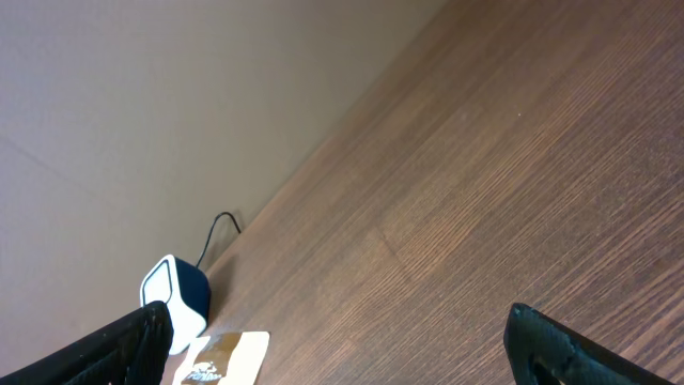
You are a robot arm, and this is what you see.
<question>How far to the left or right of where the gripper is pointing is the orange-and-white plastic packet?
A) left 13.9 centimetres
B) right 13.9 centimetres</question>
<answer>A</answer>
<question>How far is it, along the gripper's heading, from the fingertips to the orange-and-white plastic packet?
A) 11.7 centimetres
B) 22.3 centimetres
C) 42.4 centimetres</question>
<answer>B</answer>
